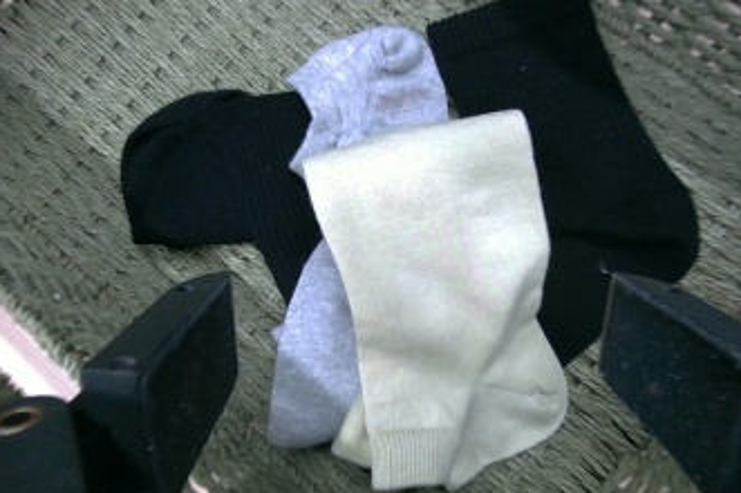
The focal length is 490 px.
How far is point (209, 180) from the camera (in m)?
0.223
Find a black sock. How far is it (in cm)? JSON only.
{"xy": [522, 61], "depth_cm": 21.9}
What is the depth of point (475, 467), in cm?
19.9
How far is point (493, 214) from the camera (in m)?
0.169
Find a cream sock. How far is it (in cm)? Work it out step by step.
Pixel: (433, 227)
Endpoints: (414, 127), (458, 486)
Size in the image = √((458 - 414)² + (486 - 127)²) = 362 px
Real size ≈ 13.9 cm
Depth = focal length × real size / size in the image = 490 × 13.9 / 362 = 18.8 cm
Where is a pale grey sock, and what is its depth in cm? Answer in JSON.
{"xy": [368, 84], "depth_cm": 21.1}
